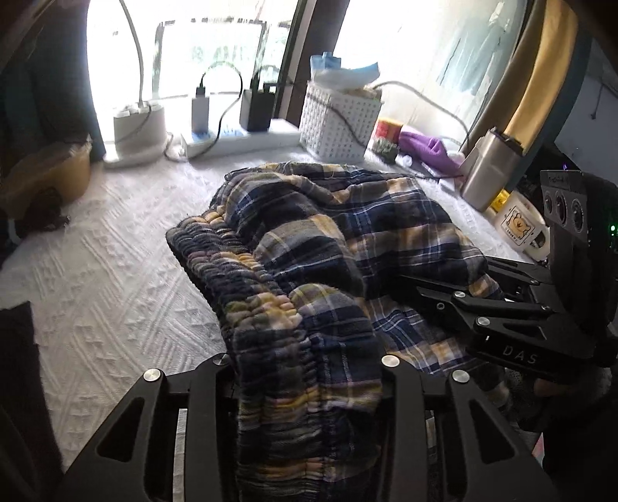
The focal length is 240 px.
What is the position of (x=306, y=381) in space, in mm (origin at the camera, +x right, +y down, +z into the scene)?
(0, 40, 68)

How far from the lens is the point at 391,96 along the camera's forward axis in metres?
1.645

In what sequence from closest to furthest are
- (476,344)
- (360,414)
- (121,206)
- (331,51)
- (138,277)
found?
(360,414)
(476,344)
(138,277)
(121,206)
(331,51)

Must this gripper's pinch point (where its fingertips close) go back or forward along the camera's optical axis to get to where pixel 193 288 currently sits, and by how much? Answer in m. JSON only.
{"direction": "forward", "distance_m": 0.036}

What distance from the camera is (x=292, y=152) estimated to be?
34.8 cm

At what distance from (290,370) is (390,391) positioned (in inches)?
1.37

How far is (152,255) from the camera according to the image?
0.572 ft

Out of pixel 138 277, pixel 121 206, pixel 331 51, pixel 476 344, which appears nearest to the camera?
pixel 476 344

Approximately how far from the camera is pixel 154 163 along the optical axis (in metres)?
0.265

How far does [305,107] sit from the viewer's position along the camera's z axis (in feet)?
1.096

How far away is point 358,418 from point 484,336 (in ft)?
0.251

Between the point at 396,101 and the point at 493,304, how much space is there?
2.161 metres

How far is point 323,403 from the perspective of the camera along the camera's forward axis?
0.213 ft

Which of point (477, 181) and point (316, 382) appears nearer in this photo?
point (316, 382)

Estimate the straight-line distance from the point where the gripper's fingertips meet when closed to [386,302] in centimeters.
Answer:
4.9

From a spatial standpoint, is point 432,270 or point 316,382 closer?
point 316,382

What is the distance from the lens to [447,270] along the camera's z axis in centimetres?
13.1

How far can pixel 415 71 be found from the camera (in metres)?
1.356

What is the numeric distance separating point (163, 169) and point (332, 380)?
0.314 meters

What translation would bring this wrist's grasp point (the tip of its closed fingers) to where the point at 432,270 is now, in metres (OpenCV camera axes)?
(0.079, -0.026, 0.004)

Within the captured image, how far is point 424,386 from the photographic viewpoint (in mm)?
67

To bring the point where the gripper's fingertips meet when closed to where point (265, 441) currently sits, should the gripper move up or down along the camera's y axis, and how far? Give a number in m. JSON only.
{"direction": "down", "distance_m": 0.023}

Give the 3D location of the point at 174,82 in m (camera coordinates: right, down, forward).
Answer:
(-0.951, -1.247, 1.168)

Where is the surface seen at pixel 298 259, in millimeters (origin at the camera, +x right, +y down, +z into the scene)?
(-3, 2, 93)

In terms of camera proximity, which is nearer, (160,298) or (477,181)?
(160,298)

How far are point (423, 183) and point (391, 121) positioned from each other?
0.573 feet

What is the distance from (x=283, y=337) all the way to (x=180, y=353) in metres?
0.105
